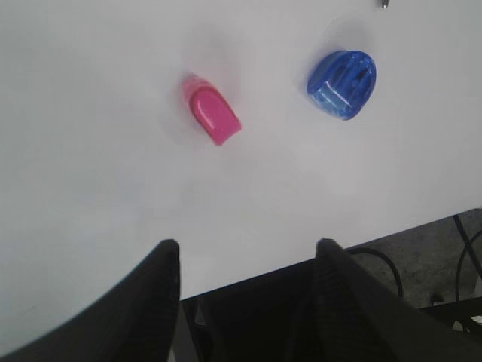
Which sits nearest the claw tips: the blue pencil sharpener located at (340, 86) or the pink pencil sharpener located at (209, 107)?

That would be the pink pencil sharpener.

